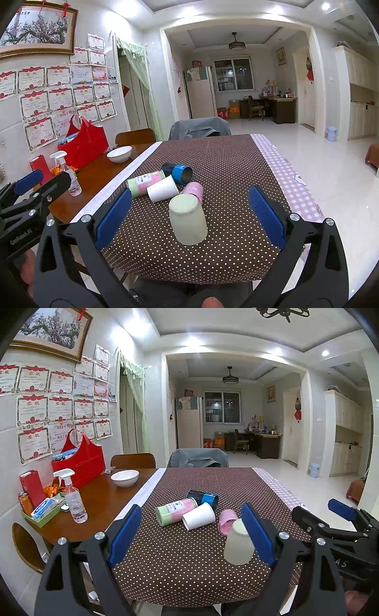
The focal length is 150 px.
distance from camera to the red bag at (82, 463)? In feet, please. I'd estimate 2.4 ft.
What's the as-the-crow-flies distance from the spray bottle at (71, 496) to the red bag at (82, 463)? In feet, please. I get 1.4 ft.
Which one is more in the foreground, the spray bottle at (71, 496) or the spot at (258, 387)? Pretty sure it's the spray bottle at (71, 496).
How far is it from the spot at (107, 379) over to the spot at (191, 347)? In feet, please. Approximately 5.7 ft.
Is the spot at (284, 526) farther from the camera than the spot at (151, 431)? Write 1 for yes and 0 for no. 0
Work out how far the spot at (234, 414) is from the camera's viewpoint. In feet, please. About 16.1 ft from the camera.
Depth of the spot at (158, 365) from the viewer? In feet, please. About 7.2 ft.
